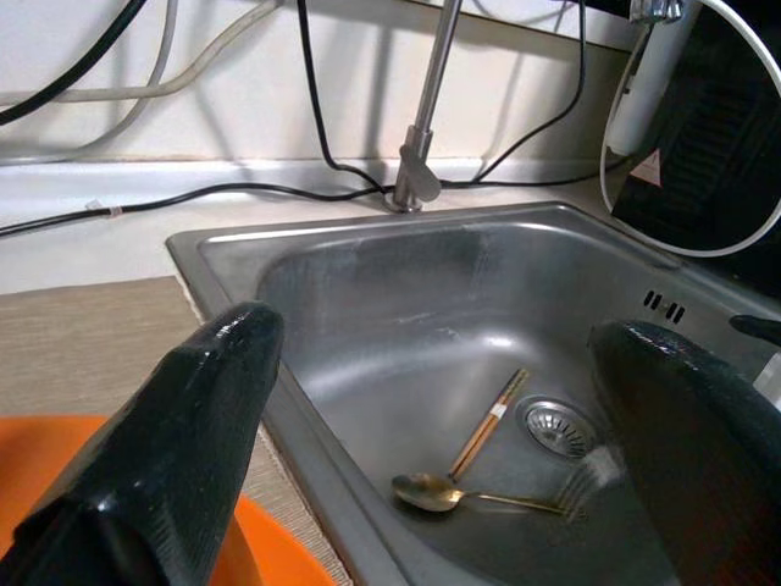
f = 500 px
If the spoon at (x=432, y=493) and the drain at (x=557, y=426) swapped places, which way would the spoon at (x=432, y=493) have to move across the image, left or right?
Right
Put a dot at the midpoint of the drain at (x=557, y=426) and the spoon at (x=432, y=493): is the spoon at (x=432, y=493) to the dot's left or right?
Left
